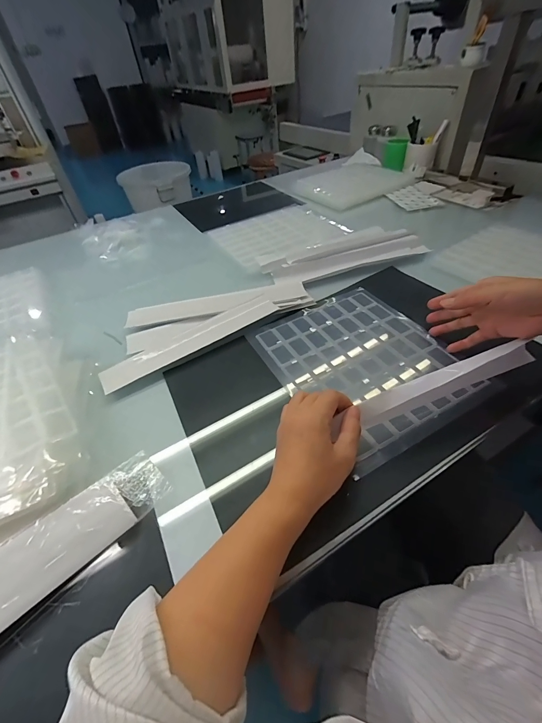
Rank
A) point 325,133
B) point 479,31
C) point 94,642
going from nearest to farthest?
point 94,642 < point 479,31 < point 325,133

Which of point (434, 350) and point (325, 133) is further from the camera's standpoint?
point (325, 133)

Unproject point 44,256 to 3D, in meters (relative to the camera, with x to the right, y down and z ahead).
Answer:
(-0.651, -0.302, 0.902)

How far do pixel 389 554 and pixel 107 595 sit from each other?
0.381 m

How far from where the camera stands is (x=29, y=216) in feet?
6.274

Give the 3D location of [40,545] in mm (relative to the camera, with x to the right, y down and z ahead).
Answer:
(-218, 173, 296)

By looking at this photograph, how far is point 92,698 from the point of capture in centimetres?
18.6

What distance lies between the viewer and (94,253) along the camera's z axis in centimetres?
82.2

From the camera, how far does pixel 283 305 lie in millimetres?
550

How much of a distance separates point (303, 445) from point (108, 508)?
0.704 ft

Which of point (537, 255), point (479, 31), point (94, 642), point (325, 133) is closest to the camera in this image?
point (94, 642)

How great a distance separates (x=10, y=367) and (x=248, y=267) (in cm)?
43.1

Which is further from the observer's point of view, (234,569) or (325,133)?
(325,133)

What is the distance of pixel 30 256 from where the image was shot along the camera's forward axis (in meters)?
0.891

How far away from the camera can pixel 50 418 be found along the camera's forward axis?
37.2 cm

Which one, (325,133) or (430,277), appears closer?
(430,277)

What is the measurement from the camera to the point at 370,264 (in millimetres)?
645

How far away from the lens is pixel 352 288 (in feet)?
1.964

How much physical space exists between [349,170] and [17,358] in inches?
44.24

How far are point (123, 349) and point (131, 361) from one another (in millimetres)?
68

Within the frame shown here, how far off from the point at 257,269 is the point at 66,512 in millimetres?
512

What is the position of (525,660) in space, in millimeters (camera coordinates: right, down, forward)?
(140, 164, 172)

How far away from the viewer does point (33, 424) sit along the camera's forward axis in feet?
1.187
